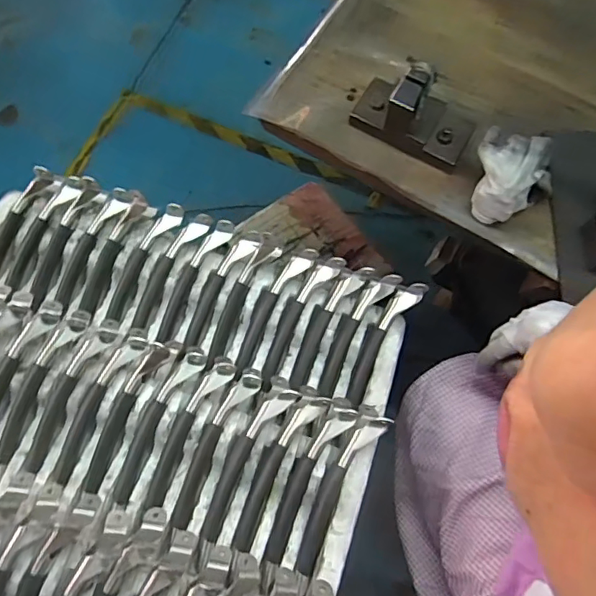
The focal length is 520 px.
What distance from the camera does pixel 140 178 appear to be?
1.477m

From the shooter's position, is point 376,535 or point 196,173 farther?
point 196,173

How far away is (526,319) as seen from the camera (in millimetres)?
516

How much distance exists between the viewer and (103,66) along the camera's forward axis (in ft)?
5.559

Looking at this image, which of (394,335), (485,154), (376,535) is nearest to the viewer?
(485,154)

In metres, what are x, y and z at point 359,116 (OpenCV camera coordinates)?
(0.070, -0.207, 0.600)

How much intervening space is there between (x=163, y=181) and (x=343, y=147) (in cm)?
101.7

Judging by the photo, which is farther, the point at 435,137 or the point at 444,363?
the point at 444,363

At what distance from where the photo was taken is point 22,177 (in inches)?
62.14

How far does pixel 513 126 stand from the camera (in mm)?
629

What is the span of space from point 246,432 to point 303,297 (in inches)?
6.75

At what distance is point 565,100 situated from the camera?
2.129 feet

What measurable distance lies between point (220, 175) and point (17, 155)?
0.634 meters

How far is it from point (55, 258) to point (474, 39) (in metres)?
0.600

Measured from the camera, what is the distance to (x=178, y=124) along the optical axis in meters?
1.561

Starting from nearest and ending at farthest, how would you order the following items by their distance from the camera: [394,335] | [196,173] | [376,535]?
[394,335], [376,535], [196,173]

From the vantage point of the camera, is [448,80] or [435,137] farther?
[448,80]

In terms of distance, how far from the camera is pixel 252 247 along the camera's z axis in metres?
0.633

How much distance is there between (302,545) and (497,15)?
2.273ft

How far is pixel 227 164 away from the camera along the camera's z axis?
1.541 meters

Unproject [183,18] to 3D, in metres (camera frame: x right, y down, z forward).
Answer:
(-0.375, -0.919, 1.722)

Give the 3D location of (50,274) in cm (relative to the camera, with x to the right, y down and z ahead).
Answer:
(-30.1, -2.8, 63.5)

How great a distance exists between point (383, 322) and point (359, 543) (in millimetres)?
859
